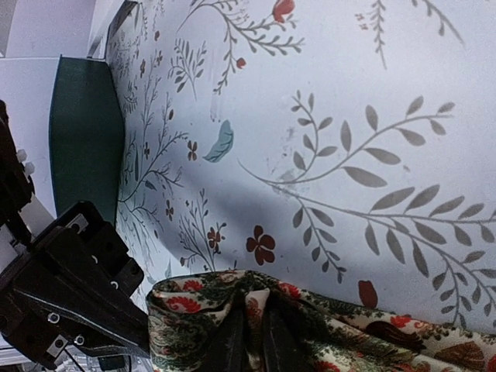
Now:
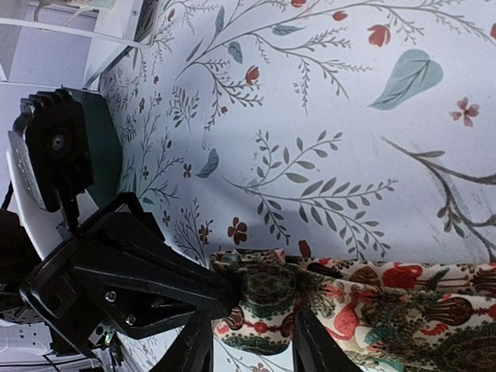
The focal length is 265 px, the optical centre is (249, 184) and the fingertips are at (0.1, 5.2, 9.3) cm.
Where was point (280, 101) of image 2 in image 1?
[334, 45]
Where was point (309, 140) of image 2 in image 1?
[390, 112]
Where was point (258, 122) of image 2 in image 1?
[295, 79]
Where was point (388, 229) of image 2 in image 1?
out of view
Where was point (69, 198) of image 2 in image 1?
[5, 219]
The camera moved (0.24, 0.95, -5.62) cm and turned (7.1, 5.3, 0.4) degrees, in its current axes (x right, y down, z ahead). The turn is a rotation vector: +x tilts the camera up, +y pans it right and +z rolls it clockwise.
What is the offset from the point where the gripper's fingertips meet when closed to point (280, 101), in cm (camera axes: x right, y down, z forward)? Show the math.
Match in image 1: (334, 45)
Lens distortion: too large to triangulate
Depth ≈ 13.3 cm
Right of the camera = (x − centre x) × depth ÷ focal length = (280 − 249) × 13.3 ÷ 265 = 1.6 cm
Down from the camera = (y − centre y) × depth ÷ focal length = (101 − 184) × 13.3 ÷ 265 = -4.2 cm
From the fingertips = (right, down, depth) − fingertips = (1.6, -4.2, 13.3) − (0.1, 5.2, 9.3) = (1.5, -9.4, 4.0) cm
Would the fingertips close on that exact spot? no
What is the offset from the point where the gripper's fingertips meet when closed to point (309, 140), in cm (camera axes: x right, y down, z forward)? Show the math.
Match in image 1: (390, 112)
Lens distortion: too large to triangulate
Depth ≈ 12.1 cm
Right of the camera = (x − centre x) × depth ÷ focal length = (309 − 249) × 12.1 ÷ 265 = 2.7 cm
Down from the camera = (y − centre y) × depth ÷ focal length = (140 − 184) × 12.1 ÷ 265 = -2.0 cm
From the fingertips = (right, down, depth) − fingertips = (2.7, -2.0, 12.1) − (0.1, 5.2, 9.3) = (2.6, -7.2, 2.8) cm
Would the fingertips close on that exact spot? no
